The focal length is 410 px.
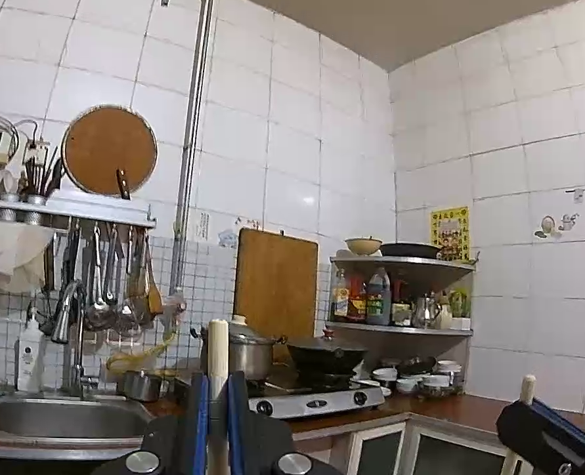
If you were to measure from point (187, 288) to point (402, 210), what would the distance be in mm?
1399

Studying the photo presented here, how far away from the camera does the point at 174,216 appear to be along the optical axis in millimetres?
1519

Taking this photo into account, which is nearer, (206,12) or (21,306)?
(21,306)

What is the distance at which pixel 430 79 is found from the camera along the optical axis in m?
2.292

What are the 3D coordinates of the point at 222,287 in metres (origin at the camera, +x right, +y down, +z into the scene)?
(-0.282, 0.199, 1.614)

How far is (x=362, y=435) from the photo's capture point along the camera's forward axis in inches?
49.11

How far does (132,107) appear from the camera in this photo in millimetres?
1462

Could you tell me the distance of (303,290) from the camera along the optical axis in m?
1.838

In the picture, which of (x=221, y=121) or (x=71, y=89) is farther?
(x=221, y=121)

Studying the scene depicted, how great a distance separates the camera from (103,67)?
4.598 ft

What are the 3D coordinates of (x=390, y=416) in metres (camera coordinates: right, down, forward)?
(0.380, 0.632, 1.345)

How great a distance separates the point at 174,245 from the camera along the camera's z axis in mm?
1499

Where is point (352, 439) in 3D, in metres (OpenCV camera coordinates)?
(0.222, 0.653, 1.216)

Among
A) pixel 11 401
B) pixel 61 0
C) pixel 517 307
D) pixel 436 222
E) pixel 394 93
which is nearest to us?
pixel 11 401

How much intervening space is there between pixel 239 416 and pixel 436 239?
7.231 ft

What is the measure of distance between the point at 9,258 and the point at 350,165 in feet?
5.632

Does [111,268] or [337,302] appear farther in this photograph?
[337,302]

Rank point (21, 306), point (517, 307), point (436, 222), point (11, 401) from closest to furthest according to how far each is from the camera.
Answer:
1. point (11, 401)
2. point (21, 306)
3. point (517, 307)
4. point (436, 222)

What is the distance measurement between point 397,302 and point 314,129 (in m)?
0.956

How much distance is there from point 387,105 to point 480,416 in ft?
6.243

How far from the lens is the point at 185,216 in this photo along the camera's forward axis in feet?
5.070

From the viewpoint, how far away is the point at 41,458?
641mm

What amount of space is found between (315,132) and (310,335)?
1.013m
